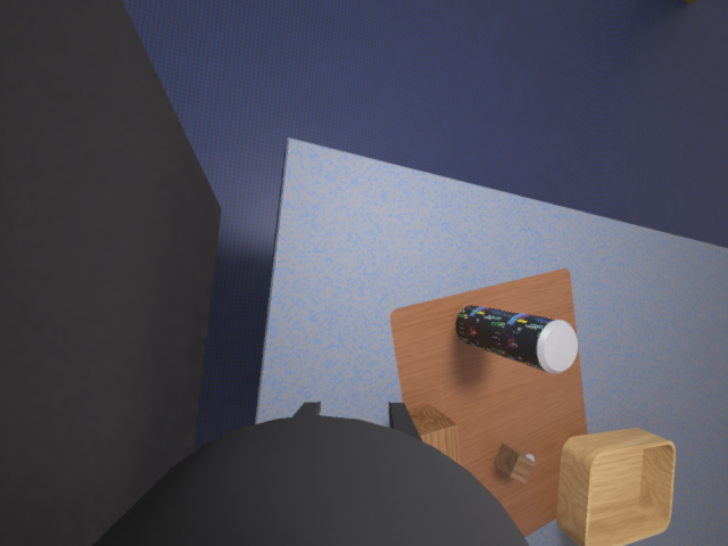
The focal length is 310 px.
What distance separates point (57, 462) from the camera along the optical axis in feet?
0.59

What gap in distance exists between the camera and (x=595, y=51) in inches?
55.59

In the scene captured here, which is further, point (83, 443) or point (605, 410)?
point (605, 410)

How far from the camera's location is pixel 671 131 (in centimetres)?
161.7

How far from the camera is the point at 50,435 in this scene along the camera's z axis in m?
0.17

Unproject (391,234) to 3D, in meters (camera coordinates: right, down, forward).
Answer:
(0.034, -0.047, 0.386)

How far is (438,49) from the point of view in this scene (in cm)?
113.3

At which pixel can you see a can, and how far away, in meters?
(519, 337), 0.317 meters

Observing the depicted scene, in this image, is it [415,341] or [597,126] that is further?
[597,126]

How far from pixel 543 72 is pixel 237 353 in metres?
1.59

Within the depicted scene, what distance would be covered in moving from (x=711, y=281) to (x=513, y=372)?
526 millimetres

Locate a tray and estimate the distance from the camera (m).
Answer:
(617, 488), 0.537 m

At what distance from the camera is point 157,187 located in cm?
30.4

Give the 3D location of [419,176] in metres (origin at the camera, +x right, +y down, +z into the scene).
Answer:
(0.070, -0.122, 0.397)

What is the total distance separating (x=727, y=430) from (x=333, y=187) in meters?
0.96

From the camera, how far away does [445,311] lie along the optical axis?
1.358 feet

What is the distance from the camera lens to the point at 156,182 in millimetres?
299

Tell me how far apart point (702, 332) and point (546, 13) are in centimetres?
138.5

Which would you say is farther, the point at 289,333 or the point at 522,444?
the point at 522,444

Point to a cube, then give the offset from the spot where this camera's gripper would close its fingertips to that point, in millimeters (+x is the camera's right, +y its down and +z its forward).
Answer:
(513, 463), offset (206, 191, 269)
